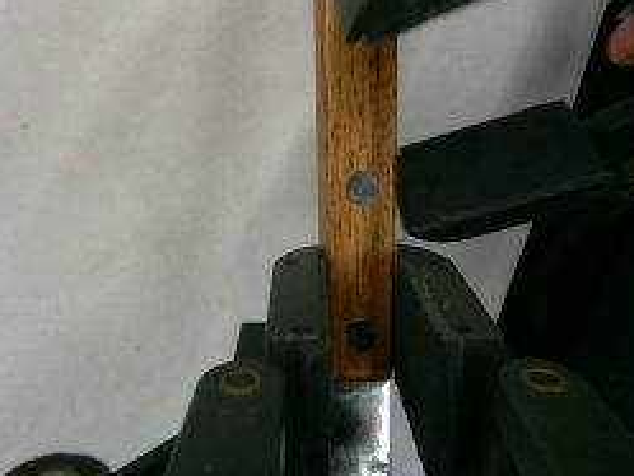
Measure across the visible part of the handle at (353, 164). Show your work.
Real size ≈ 1.2 cm
Edges: (318, 165), (392, 164)
Size in the image = sqrt((392 - 318)^2 + (165 - 164)^2) = 74 px
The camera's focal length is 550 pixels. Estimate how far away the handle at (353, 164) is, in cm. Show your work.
Distance = focal length * real size / size in the image = 550 * 1.2 / 74 = 8.9 cm
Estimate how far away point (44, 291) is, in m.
0.140
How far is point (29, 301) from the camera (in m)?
0.139
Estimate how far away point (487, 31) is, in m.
0.186
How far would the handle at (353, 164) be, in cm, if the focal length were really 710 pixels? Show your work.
Distance = focal length * real size / size in the image = 710 * 1.2 / 74 = 11.5 cm
